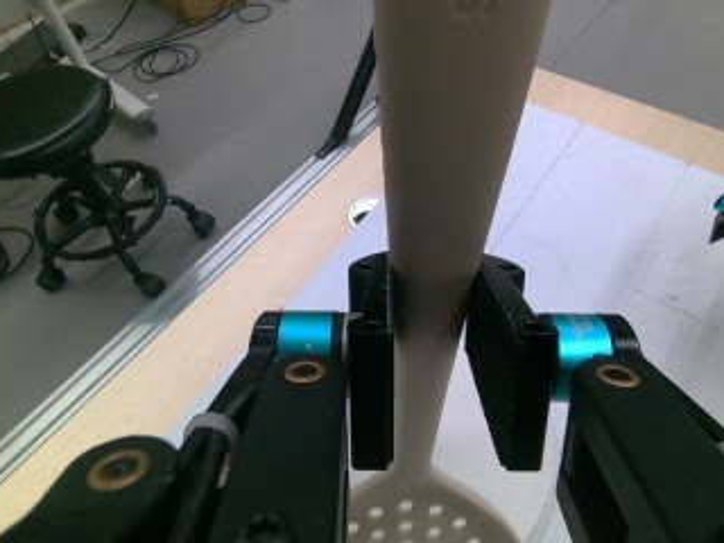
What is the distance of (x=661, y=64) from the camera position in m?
1.659

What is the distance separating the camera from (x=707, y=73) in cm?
161.5

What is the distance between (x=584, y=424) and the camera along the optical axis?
0.212 feet

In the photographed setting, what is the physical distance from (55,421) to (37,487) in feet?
2.776

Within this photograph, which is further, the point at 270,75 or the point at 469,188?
the point at 270,75

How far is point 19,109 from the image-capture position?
987mm

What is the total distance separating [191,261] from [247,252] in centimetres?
86.7

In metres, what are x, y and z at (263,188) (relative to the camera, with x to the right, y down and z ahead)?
(-0.282, -0.238, 1.424)

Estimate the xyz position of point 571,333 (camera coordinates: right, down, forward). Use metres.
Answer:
(0.034, 0.010, 0.079)

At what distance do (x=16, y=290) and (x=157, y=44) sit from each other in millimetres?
1093

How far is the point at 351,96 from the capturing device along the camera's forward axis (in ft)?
4.631

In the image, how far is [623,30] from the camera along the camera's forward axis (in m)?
1.794

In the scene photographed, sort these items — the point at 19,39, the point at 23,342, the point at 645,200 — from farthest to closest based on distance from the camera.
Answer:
the point at 19,39
the point at 23,342
the point at 645,200

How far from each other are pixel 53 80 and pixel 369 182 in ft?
2.814

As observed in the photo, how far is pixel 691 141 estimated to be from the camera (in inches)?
22.10

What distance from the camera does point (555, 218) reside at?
49.7cm

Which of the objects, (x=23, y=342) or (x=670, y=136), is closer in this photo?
(x=670, y=136)
